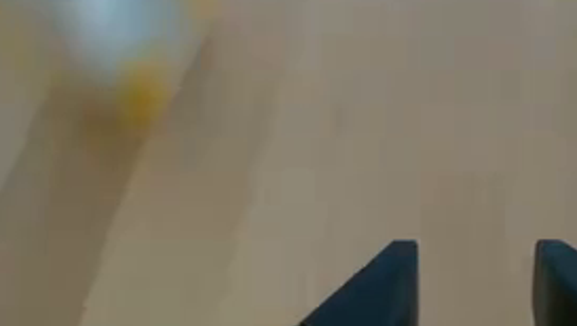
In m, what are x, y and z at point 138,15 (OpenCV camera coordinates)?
(-0.047, -0.047, 0.229)

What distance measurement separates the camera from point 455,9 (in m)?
0.28

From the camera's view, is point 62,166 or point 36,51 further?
point 62,166

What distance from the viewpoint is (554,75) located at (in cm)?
25.9

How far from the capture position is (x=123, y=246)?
0.26 metres

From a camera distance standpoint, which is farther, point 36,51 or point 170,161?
point 170,161

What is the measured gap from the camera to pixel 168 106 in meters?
0.29

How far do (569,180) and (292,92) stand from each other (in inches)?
4.49

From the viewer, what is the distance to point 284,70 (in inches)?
11.26

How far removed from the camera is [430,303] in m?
0.23

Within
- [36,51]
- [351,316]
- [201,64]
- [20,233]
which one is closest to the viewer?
[351,316]

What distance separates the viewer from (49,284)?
0.26m

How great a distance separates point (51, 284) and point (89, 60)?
89 millimetres

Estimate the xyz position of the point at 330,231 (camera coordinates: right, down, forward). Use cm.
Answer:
(1.6, 2.5, 24.8)

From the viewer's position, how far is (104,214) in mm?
270

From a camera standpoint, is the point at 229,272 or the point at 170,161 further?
the point at 170,161

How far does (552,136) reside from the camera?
24.6 cm

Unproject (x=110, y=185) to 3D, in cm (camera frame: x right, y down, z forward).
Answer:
(-6.7, 0.8, 27.6)

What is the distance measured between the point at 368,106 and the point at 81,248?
4.70 inches

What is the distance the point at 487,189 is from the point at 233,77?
114mm

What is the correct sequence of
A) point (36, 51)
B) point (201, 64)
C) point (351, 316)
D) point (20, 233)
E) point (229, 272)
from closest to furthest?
1. point (351, 316)
2. point (36, 51)
3. point (229, 272)
4. point (20, 233)
5. point (201, 64)

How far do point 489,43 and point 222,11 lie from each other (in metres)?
0.12

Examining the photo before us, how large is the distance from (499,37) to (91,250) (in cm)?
17.9
